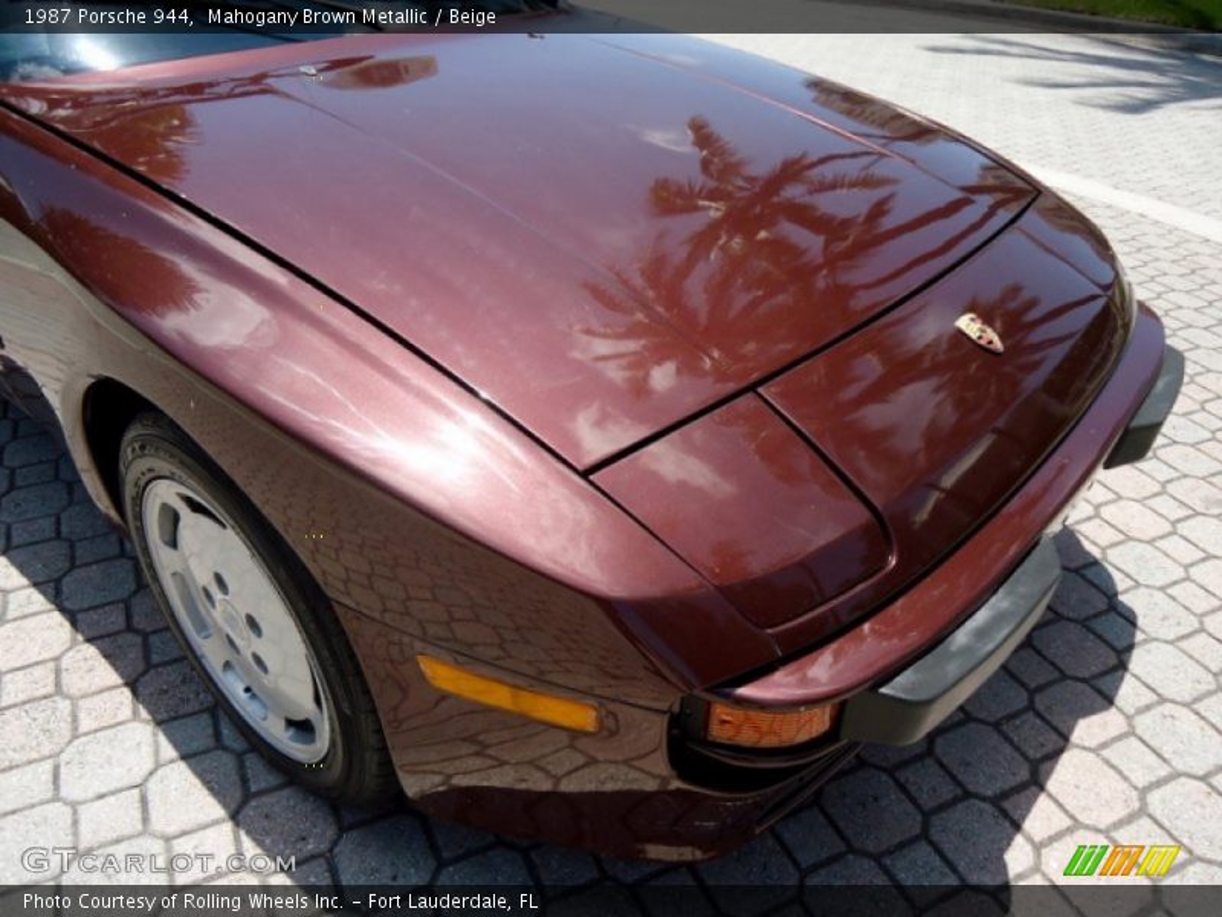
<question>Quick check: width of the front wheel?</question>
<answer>Approx. 0.19 m.</answer>
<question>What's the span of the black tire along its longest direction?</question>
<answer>Approx. 0.56 m.</answer>
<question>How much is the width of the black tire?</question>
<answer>Approx. 0.18 m.</answer>
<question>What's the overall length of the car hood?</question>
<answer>Approx. 1.28 m.</answer>
